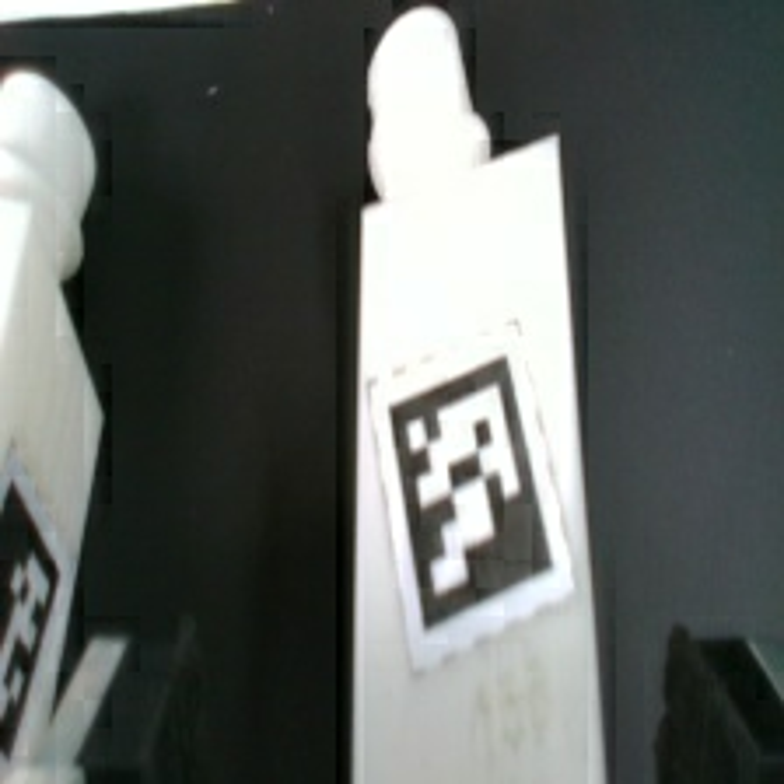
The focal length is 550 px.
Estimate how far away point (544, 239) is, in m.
0.092
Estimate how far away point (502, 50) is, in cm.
14.5
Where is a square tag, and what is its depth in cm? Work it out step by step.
Pixel: (470, 498)
Edges: (389, 513), (551, 480)
Size in the image = sqrt((551 - 389)**2 + (513 - 480)**2) = 165 px
True size ~ 2.4 cm
Distance = focal length * true size / size in the image = 550 * 2.4 / 165 = 8.0 cm
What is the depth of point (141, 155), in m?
0.134
